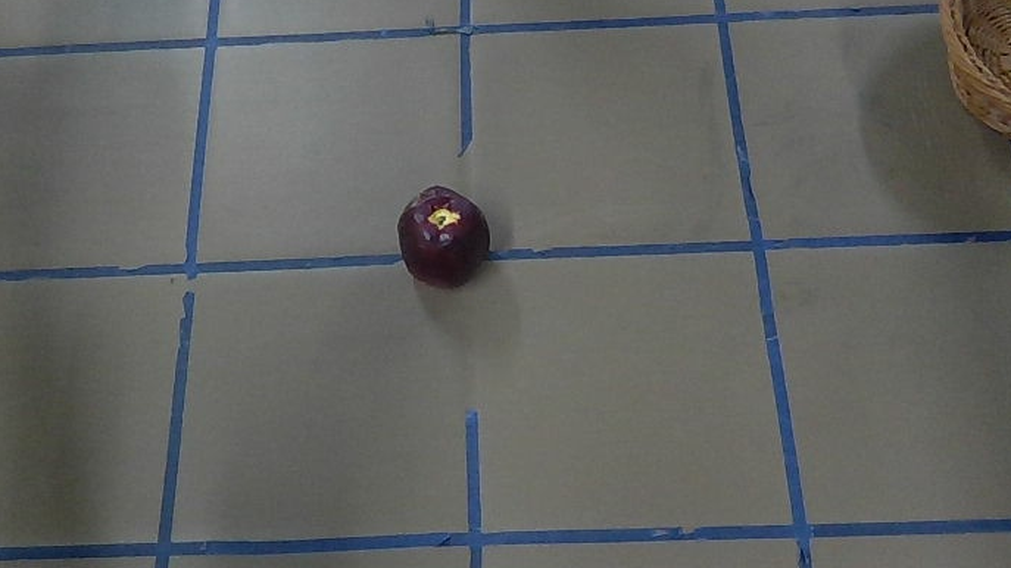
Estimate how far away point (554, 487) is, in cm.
79.8
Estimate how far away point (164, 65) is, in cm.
98.8
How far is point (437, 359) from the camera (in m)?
0.847
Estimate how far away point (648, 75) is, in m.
0.948
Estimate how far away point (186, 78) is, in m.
0.981
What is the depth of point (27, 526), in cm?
80.4
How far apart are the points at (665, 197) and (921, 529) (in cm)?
33.1
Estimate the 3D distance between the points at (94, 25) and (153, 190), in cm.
19.6
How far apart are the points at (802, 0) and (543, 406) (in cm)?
47.5
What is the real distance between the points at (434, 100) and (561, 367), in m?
0.280
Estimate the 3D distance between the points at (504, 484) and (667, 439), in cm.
13.3
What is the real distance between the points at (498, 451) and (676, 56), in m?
0.409
